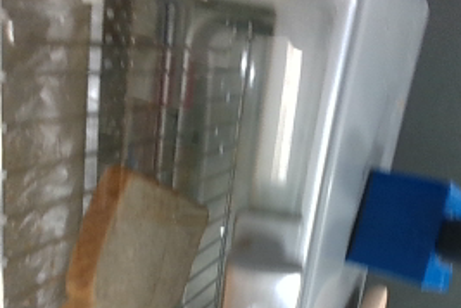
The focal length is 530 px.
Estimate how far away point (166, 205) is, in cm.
28.2
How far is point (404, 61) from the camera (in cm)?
28.2
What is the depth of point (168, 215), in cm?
28.7
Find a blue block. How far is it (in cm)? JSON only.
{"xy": [403, 210], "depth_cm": 24.9}
